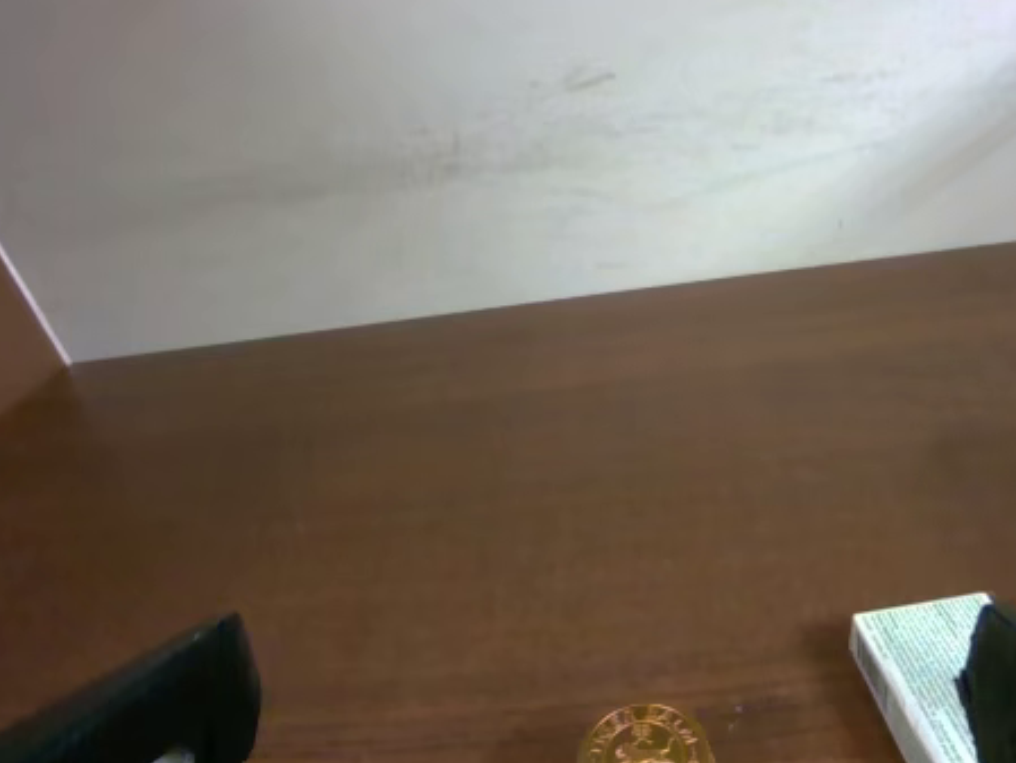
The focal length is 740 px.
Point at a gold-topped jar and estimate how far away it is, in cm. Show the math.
Position in the image: (643, 748)
Endpoints: (580, 749), (709, 749)
Span in the image = 709 - 580 = 129 px
Real span: about 3.7 cm
Distance from the camera = focal length * real span / span in the image = 740 * 3.7 / 129 = 21.2 cm
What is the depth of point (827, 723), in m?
0.26
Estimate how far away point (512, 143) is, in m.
0.56
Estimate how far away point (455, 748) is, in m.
0.28
